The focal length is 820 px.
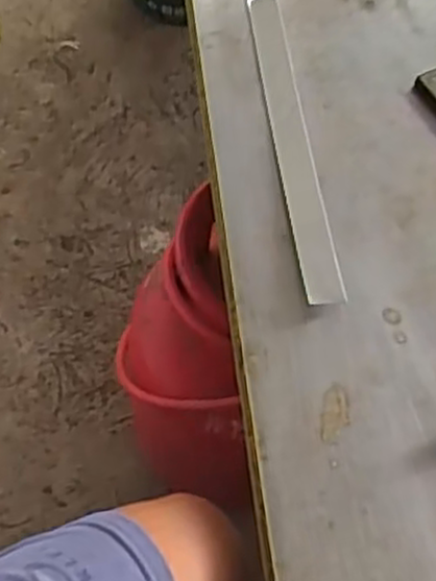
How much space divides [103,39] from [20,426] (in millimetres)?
886

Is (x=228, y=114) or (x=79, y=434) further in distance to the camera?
(x=79, y=434)

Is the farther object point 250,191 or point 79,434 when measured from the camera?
point 79,434

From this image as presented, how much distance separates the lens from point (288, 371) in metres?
0.527

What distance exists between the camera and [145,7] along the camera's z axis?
1.681 meters

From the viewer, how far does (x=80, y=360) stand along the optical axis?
1319 millimetres

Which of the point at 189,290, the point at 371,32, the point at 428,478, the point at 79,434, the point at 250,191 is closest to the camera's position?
the point at 428,478

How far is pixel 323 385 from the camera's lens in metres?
0.521

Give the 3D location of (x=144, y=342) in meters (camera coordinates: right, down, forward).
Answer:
(-0.083, 0.058, 0.905)

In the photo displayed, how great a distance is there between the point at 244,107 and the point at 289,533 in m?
0.320

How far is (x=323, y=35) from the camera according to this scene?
668 millimetres

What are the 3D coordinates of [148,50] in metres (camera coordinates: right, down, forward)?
(-0.142, -0.483, 1.632)

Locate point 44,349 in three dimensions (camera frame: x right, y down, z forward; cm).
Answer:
(-28.7, 9.7, 132.5)

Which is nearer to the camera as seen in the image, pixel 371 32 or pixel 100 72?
pixel 371 32

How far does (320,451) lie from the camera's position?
1.653 feet

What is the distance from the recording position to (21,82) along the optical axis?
5.310 feet

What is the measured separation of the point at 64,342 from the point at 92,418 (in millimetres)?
145

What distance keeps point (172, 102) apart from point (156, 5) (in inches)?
9.01

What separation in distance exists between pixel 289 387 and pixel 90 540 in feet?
0.505

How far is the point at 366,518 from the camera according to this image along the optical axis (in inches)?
19.19

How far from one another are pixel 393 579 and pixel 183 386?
421 millimetres

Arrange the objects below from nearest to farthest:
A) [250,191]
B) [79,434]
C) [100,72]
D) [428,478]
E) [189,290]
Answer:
[428,478] < [250,191] < [189,290] < [79,434] < [100,72]

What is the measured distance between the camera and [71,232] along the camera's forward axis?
144.1cm
